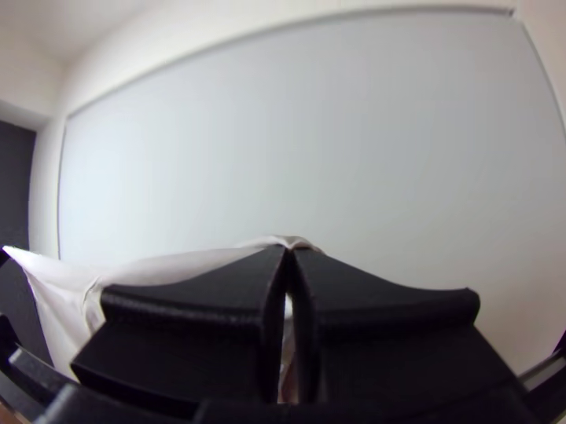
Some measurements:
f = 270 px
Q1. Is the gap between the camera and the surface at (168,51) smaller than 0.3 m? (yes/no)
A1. no

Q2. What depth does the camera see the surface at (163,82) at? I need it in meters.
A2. 0.755 m

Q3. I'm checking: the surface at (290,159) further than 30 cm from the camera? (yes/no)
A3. yes

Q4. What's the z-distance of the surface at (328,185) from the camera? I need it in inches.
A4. 22.9 in

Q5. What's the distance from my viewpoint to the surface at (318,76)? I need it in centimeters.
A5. 59.9 cm

